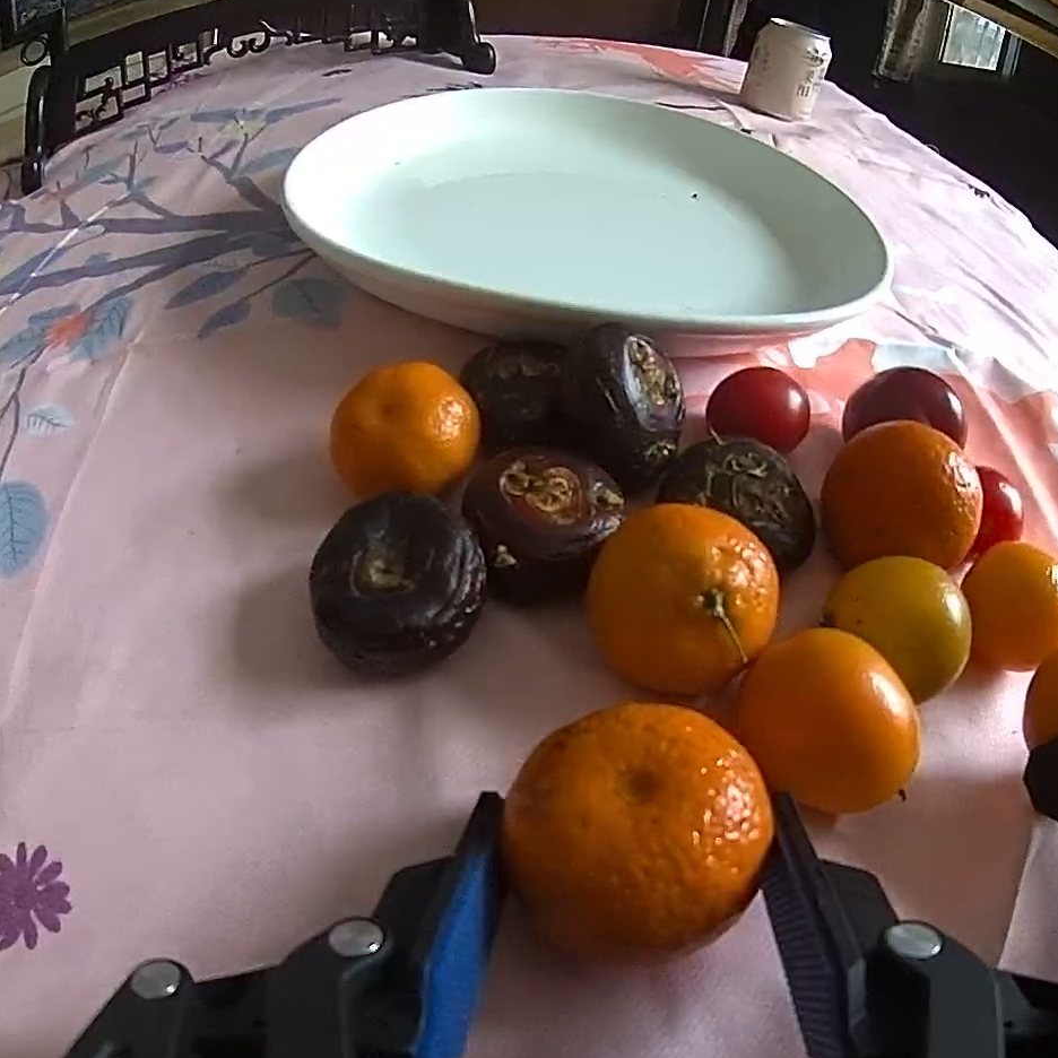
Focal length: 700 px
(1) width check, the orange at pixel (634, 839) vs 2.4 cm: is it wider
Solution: Yes
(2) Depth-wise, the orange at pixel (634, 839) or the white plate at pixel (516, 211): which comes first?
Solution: The orange
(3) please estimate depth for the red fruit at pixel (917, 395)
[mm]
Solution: Approx. 189 mm
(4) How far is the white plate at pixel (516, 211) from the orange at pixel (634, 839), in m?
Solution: Approx. 0.272 m
